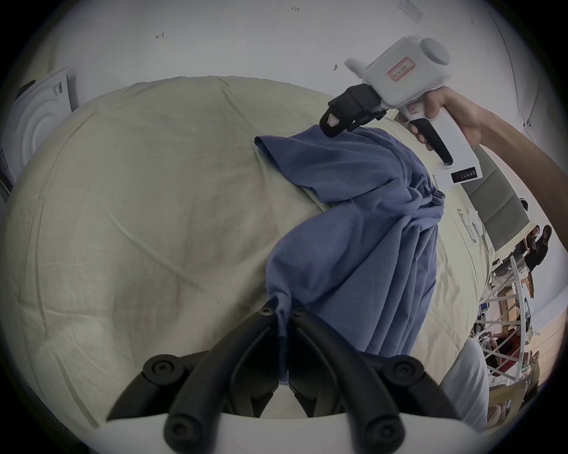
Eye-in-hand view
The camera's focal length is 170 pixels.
1. Depth estimate for the spot at (x=219, y=272), please. I need it in cm. No need to be exact.
The spot at (x=219, y=272) is at a depth of 11 centimeters.
2. Of the spot at (x=276, y=203) and the spot at (x=190, y=241), which lies nearer to the camera?
The spot at (x=276, y=203) and the spot at (x=190, y=241) differ in depth, and the closer of them is the spot at (x=190, y=241).
3. How much distance separates the camera from the spot at (x=195, y=288), in cm? No need to be exact.
The picture puts the spot at (x=195, y=288) at a depth of 10 centimeters.
